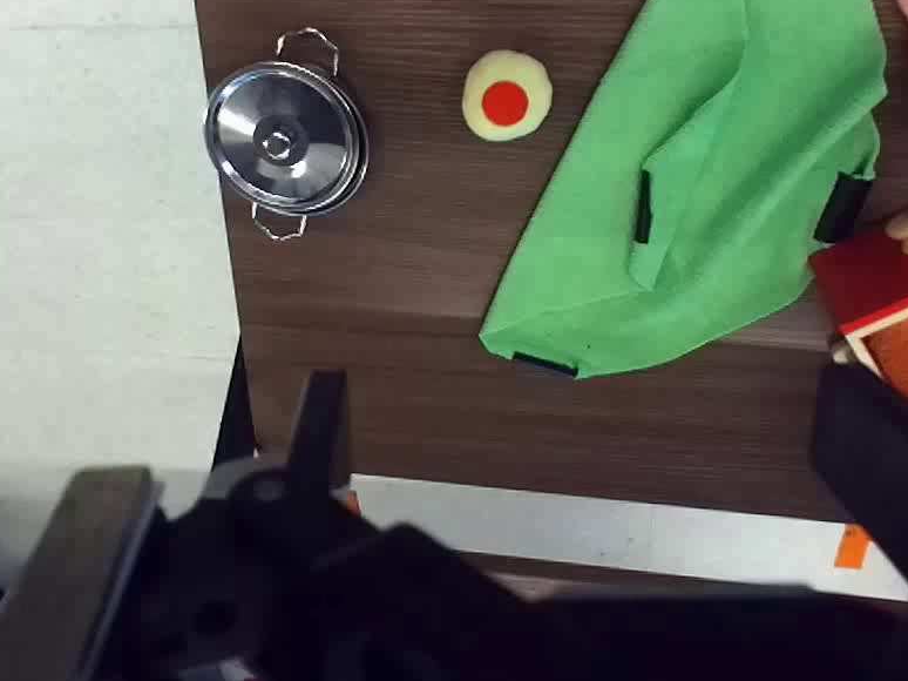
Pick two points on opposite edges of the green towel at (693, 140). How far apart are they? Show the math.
True span ≈ 16.8 cm
Endpoints: (596, 90), (835, 213)
Span in pixels = √((835 - 596)² + (213 - 90)²) = 269 px
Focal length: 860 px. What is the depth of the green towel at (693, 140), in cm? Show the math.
Distance from the camera = focal length · true span / span in pixels = 860 · 16.8 / 269 = 53.7 cm
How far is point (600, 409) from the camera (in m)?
0.66
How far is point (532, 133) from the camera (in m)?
0.55
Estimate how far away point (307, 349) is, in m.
0.67
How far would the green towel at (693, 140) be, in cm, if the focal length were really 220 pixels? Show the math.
Distance from the camera = focal length · true span / span in pixels = 220 · 16.8 / 269 = 13.7 cm
